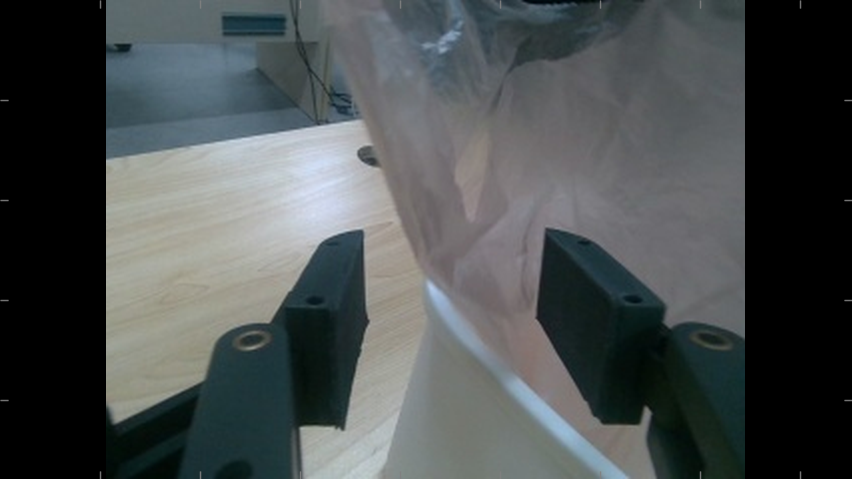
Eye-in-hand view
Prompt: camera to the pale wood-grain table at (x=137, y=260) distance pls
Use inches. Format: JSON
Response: {"value_in": 12.0}

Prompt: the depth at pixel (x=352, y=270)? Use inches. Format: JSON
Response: {"value_in": 3.4}

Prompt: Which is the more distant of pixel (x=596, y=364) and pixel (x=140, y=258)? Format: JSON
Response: {"value": "pixel (x=140, y=258)"}

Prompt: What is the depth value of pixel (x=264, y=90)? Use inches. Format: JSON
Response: {"value_in": 72.4}

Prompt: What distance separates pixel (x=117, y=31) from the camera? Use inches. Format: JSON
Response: {"value_in": 45.8}

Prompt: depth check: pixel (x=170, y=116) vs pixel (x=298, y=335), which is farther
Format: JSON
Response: {"value": "pixel (x=170, y=116)"}

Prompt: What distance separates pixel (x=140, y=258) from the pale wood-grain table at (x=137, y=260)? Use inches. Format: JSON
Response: {"value_in": 0.1}

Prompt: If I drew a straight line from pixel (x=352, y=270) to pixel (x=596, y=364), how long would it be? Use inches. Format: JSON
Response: {"value_in": 1.9}

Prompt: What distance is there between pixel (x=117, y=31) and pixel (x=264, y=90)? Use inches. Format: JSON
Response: {"value_in": 27.5}

